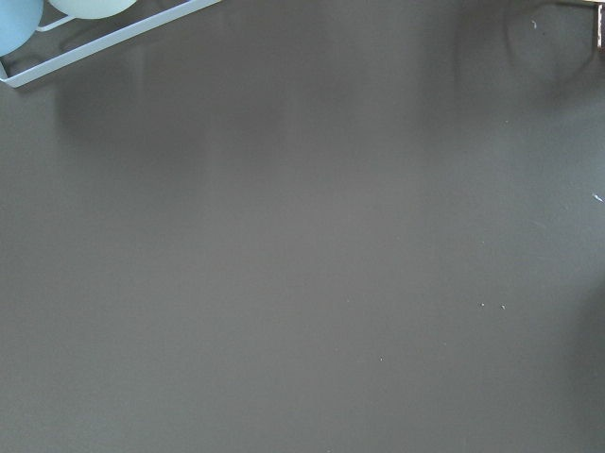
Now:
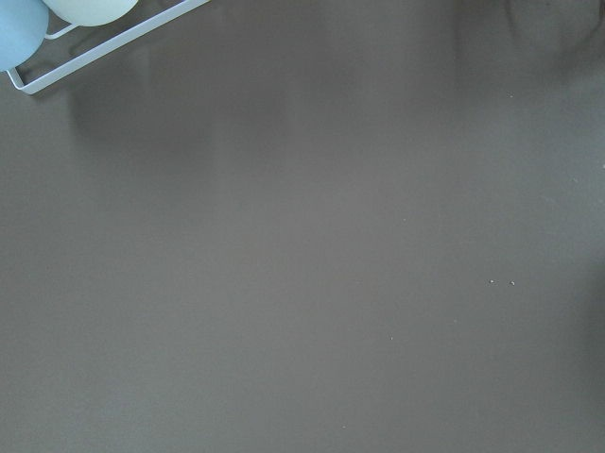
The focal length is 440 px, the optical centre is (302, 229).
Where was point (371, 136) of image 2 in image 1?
[368, 152]
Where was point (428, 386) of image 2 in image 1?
[415, 411]
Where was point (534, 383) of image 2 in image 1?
[521, 410]
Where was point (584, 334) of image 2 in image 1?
[571, 361]
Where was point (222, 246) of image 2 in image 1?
[209, 257]
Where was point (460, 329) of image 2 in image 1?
[450, 353]
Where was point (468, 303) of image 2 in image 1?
[458, 326]
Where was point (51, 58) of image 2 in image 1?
[39, 52]
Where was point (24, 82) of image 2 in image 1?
[8, 74]
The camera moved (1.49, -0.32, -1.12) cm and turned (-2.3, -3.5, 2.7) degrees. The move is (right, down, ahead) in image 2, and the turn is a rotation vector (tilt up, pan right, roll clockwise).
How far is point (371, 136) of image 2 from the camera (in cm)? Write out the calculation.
In image 1: (368, 152)
Lens distortion: small
Corrected for the turn = (368, 152) rotated by (2.3, 3.5, -2.7) degrees = (392, 129)
Disparity in x = 392 - 371 = 21 px
Pixels from centre = 392 - 302 = 90 px
Depth = (focal length · move right - pixels from centre · move ahead) / disparity = (440 · 1.49 - 90 · (-1.12)) / 21 = (655.6 - (-100.8)) / 21 = 756.4 / 21 = 36.0 cm
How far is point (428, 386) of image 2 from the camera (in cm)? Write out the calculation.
In image 1: (415, 411)
Lens distortion: small
Corrected for the turn = (415, 411) rotated by (2.3, 3.5, -2.7) degrees = (450, 388)
Disparity in x = 450 - 428 = 22 px
Pixels from centre = 450 - 302 = 148 px
Depth = (focal length · move right - pixels from centre · move ahead) / disparity = (440 · 1.49 - 148 · (-1.12)) / 22 = (655.6 - (-165.76)) / 22 = 821.36 / 22 = 37.3 cm
